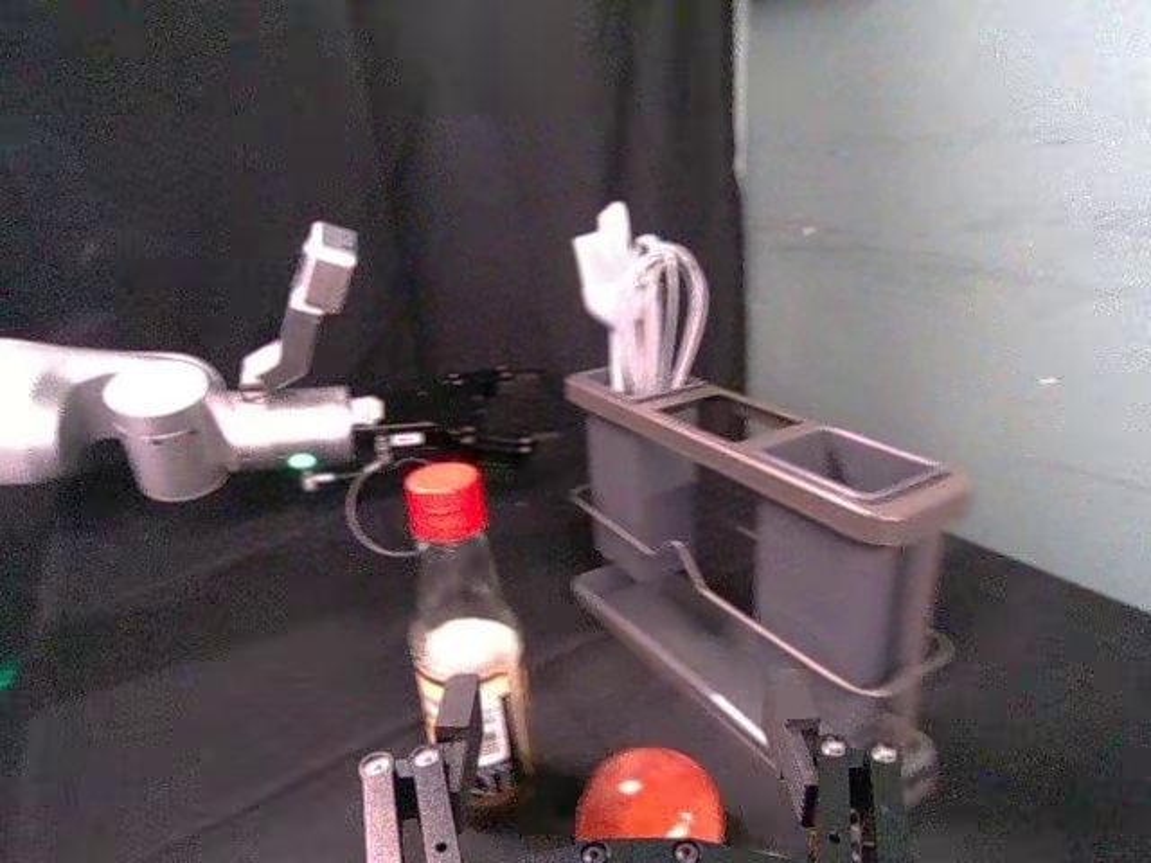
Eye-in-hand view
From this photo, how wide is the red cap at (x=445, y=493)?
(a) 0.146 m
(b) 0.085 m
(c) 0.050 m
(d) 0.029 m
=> (d) 0.029 m
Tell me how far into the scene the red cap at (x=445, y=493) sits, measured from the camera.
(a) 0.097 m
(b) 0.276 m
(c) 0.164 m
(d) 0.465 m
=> (b) 0.276 m
